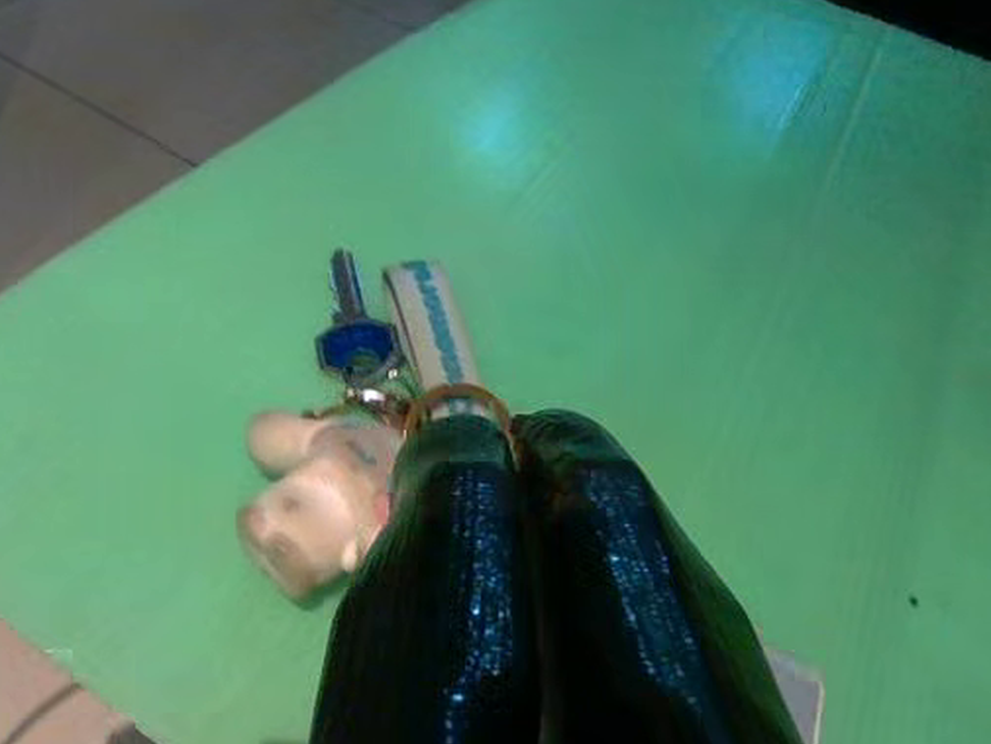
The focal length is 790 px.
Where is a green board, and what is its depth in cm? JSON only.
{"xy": [738, 220], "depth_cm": 24.3}
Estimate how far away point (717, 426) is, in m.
0.19
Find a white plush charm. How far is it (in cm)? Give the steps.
Position in the image: (312, 525)
Edges: (305, 593), (326, 420)
Size in pixels = √((326 - 305)² + (593 - 420)²) = 174 px
Actual size ≈ 3.3 cm
Depth = focal length × actual size / size in pixels = 790 × 3.3 / 174 = 15.0 cm
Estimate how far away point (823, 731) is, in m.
0.14
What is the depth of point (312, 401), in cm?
16.8
